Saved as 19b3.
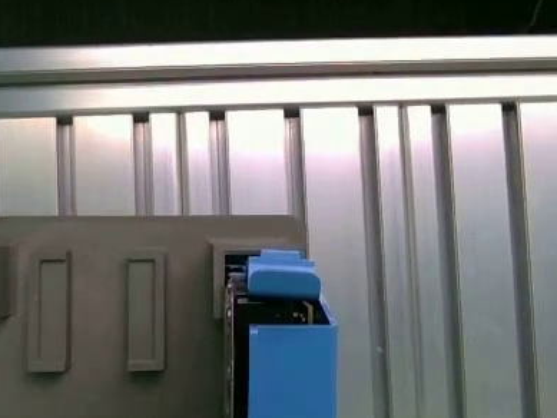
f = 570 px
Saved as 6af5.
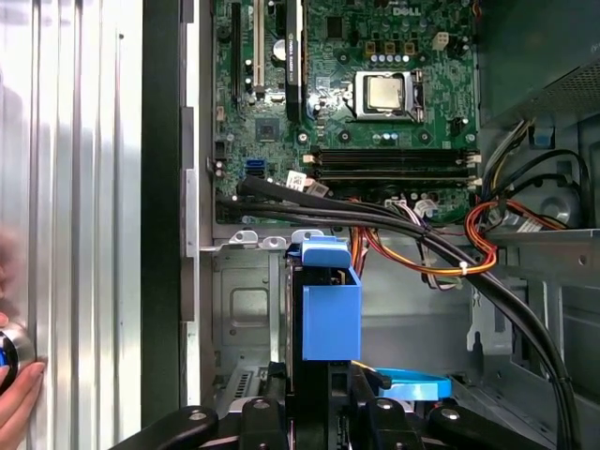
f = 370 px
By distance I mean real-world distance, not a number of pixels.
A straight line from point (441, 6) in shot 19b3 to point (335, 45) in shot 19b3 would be 946 millimetres long.
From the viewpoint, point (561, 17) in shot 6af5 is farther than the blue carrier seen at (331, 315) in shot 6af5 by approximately 127 millimetres.
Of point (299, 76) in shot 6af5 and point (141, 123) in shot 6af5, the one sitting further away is point (299, 76) in shot 6af5.
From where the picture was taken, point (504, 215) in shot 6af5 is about 310 millimetres away.
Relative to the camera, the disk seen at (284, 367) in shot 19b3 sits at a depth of 113 millimetres.
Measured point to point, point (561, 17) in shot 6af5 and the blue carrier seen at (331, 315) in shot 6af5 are 271 millimetres apart.
